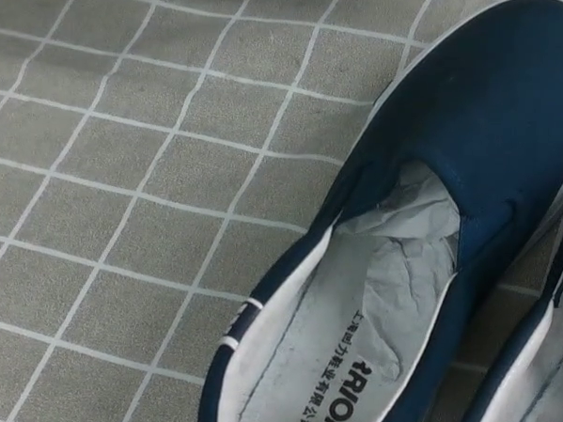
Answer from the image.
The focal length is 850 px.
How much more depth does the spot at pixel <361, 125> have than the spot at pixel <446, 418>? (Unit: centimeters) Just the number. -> 8.8
